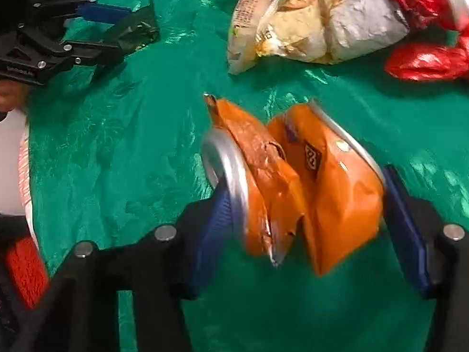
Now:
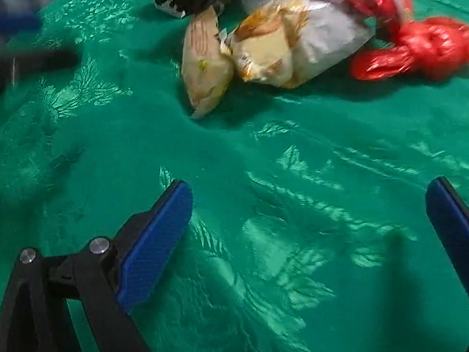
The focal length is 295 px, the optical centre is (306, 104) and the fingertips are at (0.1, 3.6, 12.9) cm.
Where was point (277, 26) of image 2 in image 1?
[308, 3]
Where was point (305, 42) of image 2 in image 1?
[337, 23]
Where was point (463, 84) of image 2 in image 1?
out of view
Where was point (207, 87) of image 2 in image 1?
[237, 51]
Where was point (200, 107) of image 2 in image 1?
[232, 67]
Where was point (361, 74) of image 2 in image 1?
[393, 70]
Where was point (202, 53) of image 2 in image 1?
[243, 17]
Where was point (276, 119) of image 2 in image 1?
[296, 93]
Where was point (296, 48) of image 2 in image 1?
[329, 27]
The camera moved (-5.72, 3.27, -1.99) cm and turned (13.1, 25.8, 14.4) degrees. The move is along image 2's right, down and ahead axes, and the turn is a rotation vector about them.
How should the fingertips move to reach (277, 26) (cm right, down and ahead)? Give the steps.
Match in image 1: (308, 3)
Lens distortion: small
Without the rotation = (308, 3) rotated by (-13.1, -25.8, -14.4) degrees = (151, 87)
Disparity in x = 151 − 277 = -126 px
Pixels from centre = 151 − 306 = -155 px
Depth = (focal length × move right − pixels from centre × move ahead) / disparity = (295 × (-5.72) − (-155) × (-1.99)) / (-126) = (-1687.4 − 308.45) / (-126) = -1995.85 / (-126) = 15.8 cm
Right of the camera = (x − centre x) × depth / focal length = (277 − 306) × 15.8 / 295 = -1.6 cm
Down from the camera = (y − centre y) × depth / focal length = (26 − 104) × 15.8 / 295 = -4.2 cm
From the fingertips = (right, down, depth) − fingertips = (-1.6, -4.2, 15.8) − (0.1, 3.6, 12.9) = (-1.7, -7.8, 2.9) cm
Between the fingers? no
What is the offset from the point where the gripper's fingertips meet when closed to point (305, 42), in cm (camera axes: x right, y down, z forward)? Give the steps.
Match in image 1: (337, 23)
Lens distortion: small
Without the rotation = (337, 23) rotated by (-13.1, -25.8, -14.4) degrees = (188, 102)
Disparity in x = 188 − 305 = -117 px
Pixels from centre = 188 − 306 = -118 px
Depth = (focal length × move right − pixels from centre × move ahead) / disparity = (295 × (-5.72) − (-118) × (-1.99)) / (-117) = (-1687.4 − 234.82) / (-117) = -1922.22 / (-117) = 16.4 cm
Right of the camera = (x − centre x) × depth / focal length = (305 − 306) × 16.4 / 295 = -0.1 cm
Down from the camera = (y − centre y) × depth / focal length = (42 − 104) × 16.4 / 295 = -3.4 cm
From the fingertips = (right, down, depth) − fingertips = (-0.1, -3.4, 16.4) − (0.1, 3.6, 12.9) = (-0.2, -7.0, 3.5) cm
Between the fingers? no
